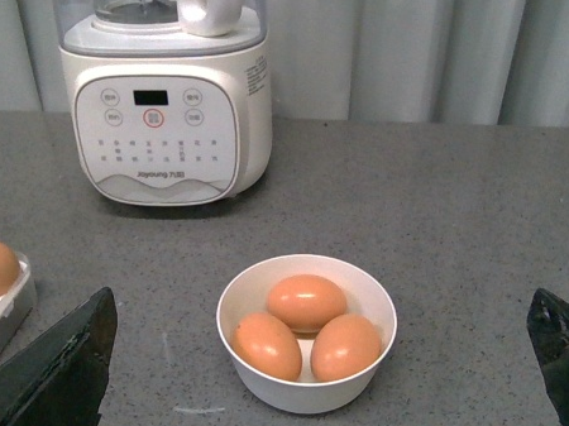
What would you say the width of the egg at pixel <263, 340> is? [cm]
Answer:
5 cm
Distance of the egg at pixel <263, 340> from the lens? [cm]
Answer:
32 cm
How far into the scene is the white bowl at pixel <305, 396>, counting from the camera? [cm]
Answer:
30 cm
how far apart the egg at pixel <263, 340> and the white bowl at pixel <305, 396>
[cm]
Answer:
4 cm
